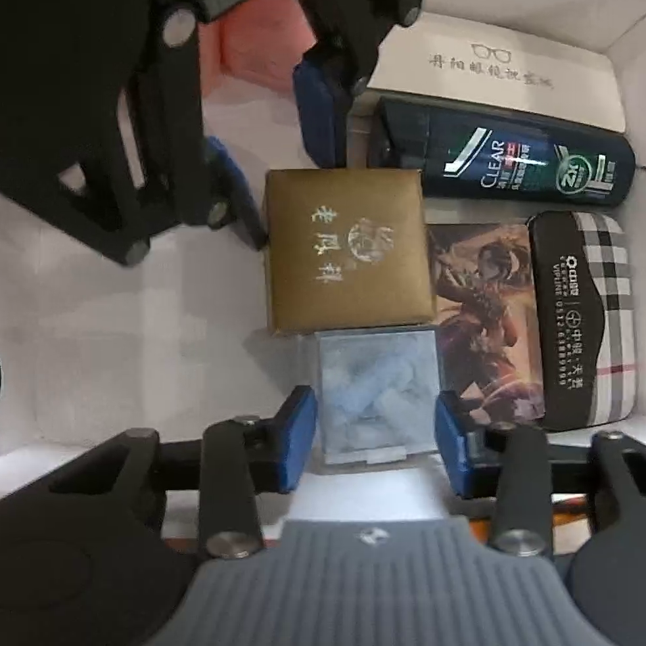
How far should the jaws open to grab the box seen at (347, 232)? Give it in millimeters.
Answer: Around 45 mm across.
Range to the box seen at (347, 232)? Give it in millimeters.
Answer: Around 138 mm.
